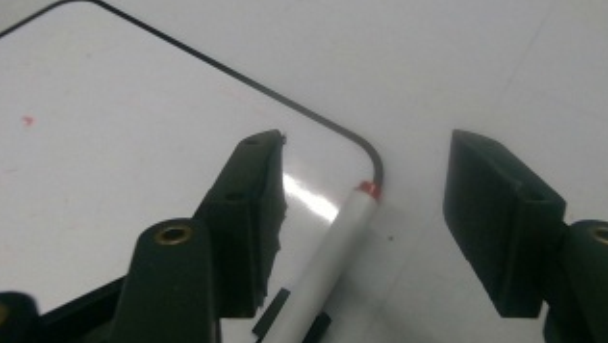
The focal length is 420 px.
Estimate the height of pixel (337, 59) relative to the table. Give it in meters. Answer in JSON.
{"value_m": 0.000}
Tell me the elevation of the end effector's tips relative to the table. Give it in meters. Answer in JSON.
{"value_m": 0.043}
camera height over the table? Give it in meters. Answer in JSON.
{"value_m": 0.137}
